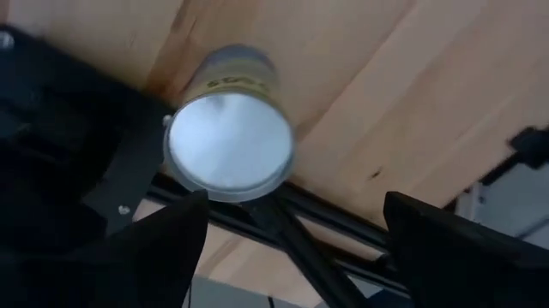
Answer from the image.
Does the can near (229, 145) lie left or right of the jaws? left
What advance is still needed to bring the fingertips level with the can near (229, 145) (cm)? 4.6
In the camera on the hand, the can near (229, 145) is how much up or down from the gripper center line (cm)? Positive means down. -1.0
